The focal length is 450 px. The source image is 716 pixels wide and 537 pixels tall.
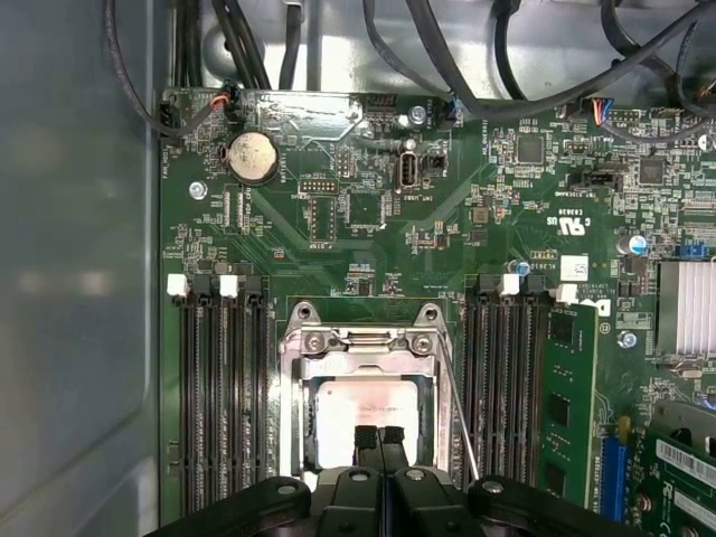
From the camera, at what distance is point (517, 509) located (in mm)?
102

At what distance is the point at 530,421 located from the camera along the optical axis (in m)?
0.198

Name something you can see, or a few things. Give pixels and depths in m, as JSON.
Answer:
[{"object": "cpu cover", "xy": [364, 341], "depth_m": 0.191}, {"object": "thin locking lever", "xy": [463, 433], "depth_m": 0.199}]

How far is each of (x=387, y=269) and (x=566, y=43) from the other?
0.461ft

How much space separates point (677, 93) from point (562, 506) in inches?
7.46

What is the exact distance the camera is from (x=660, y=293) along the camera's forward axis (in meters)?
0.201

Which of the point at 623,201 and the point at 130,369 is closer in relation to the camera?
the point at 130,369

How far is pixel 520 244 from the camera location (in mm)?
200

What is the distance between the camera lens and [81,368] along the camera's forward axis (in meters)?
0.137

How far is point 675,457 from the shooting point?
6.60 inches

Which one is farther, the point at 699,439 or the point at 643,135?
the point at 643,135

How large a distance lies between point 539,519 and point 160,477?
0.162 m

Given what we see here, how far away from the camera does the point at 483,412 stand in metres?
0.199

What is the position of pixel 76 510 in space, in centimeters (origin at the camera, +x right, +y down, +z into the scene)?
(-8.6, 7.3, 13.5)

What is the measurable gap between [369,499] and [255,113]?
0.157 meters

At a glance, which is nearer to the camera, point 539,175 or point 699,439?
point 699,439

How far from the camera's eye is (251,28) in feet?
0.673

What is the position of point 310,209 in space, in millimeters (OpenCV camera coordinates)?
(-20, -28, 194)
